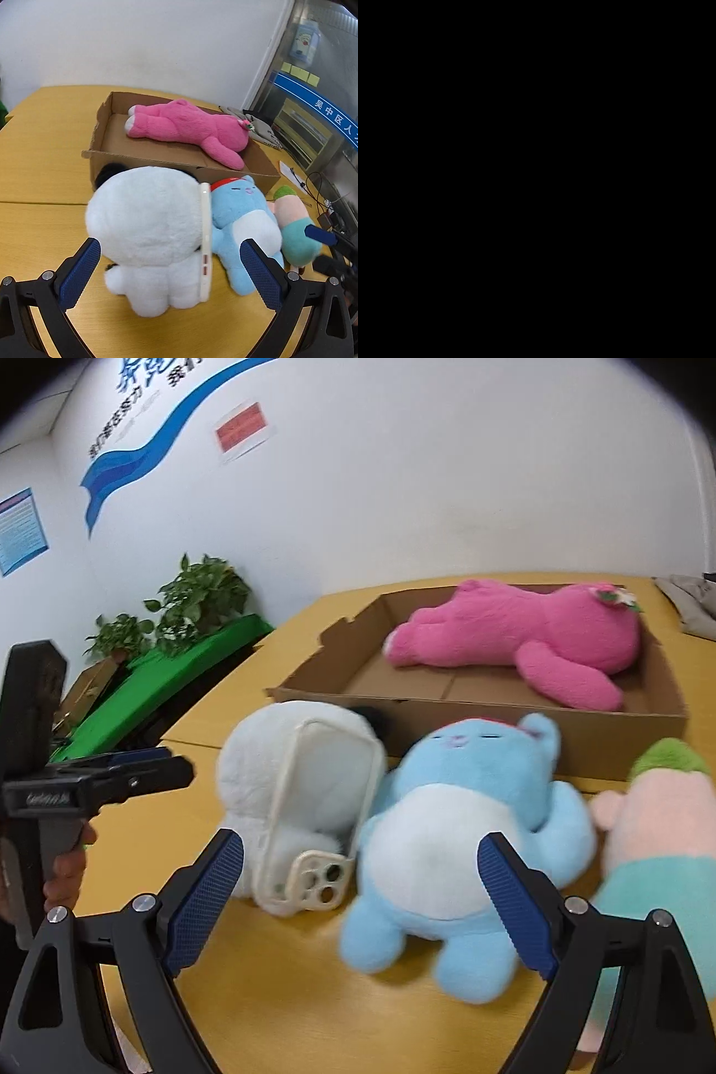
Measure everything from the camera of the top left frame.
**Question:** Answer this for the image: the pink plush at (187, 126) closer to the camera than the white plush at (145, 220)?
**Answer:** No.

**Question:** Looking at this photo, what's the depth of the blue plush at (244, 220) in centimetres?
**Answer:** 23.3 centimetres.

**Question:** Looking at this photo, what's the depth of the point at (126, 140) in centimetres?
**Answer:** 40.4 centimetres.

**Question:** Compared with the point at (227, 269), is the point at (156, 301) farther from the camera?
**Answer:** No.

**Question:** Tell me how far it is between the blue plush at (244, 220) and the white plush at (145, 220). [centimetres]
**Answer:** 15.1 centimetres.

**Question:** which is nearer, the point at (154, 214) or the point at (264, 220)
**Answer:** The point at (154, 214).

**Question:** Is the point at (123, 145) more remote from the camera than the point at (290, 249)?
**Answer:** Yes.

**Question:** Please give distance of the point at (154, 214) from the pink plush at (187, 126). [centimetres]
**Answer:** 29.6 centimetres.

